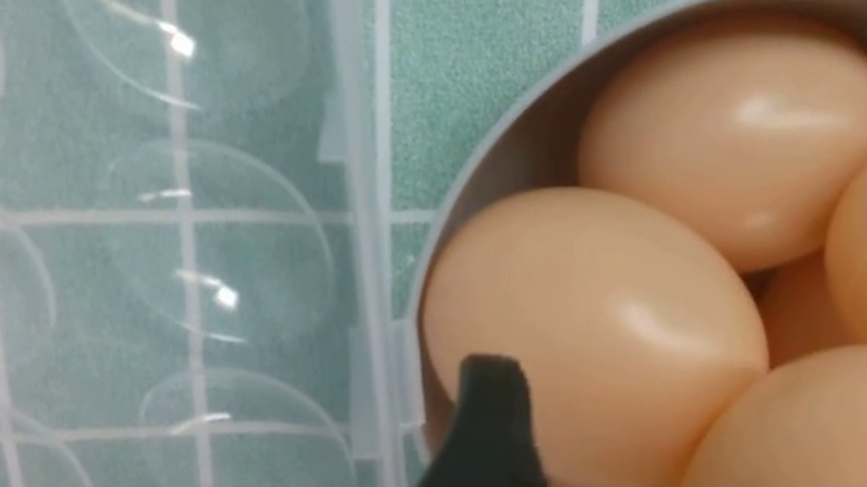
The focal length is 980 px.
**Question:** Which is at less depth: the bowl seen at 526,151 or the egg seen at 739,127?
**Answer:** The egg.

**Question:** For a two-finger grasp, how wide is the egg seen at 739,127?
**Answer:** About 0.039 m.

